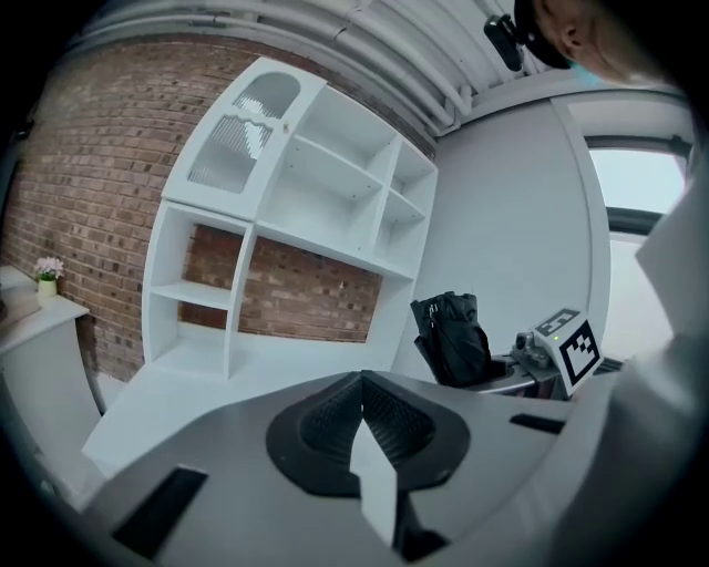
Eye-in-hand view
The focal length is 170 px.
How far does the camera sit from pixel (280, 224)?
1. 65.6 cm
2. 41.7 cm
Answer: 1.
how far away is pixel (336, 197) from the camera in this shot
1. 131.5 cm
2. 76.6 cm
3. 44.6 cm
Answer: 2.
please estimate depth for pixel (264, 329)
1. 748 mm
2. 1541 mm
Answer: 1.
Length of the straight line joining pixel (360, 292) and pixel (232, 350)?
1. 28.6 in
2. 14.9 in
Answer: 1.
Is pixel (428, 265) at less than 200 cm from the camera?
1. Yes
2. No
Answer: 1.
